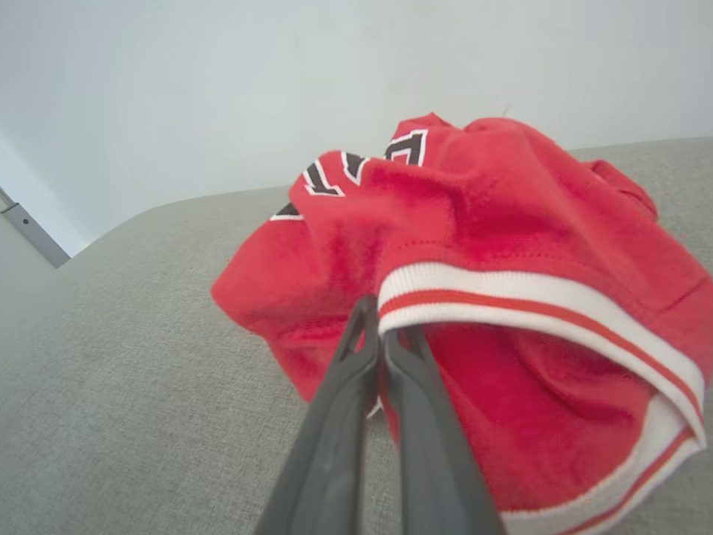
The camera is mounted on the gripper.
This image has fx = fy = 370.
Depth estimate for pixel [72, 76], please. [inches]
29.3 in

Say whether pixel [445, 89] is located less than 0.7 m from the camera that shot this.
Yes

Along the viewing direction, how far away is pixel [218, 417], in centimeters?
19.8 cm

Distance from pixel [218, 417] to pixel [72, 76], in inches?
32.9 in

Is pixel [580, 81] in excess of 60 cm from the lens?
No

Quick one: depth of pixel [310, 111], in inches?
23.2 in

